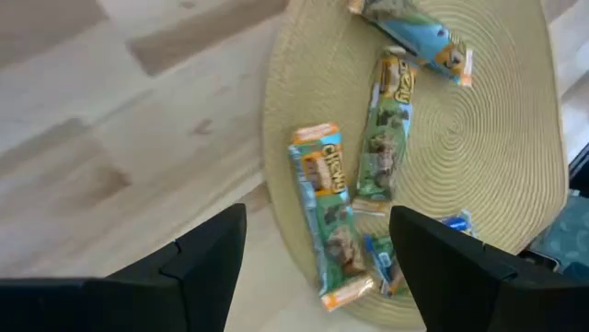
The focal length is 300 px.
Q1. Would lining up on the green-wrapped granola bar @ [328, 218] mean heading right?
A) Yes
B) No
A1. A)

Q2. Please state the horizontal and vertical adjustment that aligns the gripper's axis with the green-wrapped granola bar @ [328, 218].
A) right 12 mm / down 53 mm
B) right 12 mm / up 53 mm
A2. A)

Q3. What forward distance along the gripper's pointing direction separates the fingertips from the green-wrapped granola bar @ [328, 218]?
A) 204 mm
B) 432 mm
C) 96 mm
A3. C)

